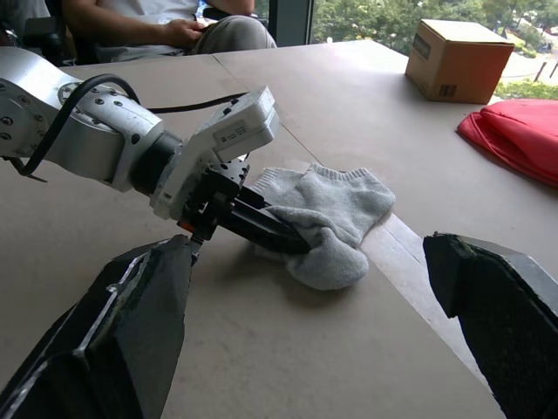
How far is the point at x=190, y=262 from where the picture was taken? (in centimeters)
10.2 centimeters
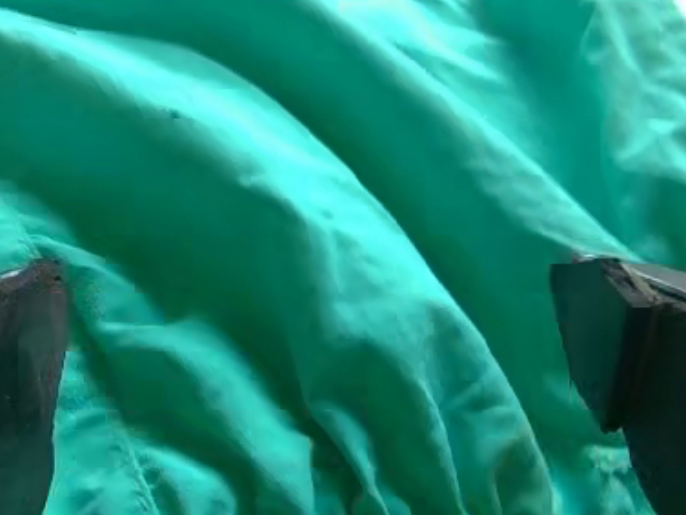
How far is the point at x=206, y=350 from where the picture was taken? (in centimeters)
11.8 centimeters
